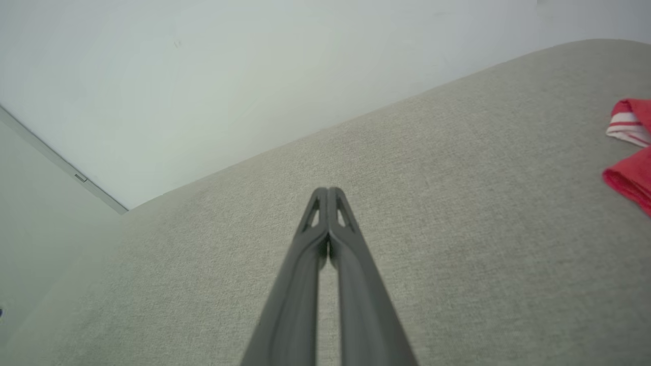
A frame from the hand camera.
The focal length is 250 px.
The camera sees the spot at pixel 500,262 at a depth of 163 millimetres.
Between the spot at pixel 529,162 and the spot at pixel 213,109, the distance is 680 millimetres.
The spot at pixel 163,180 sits 851 millimetres from the camera.
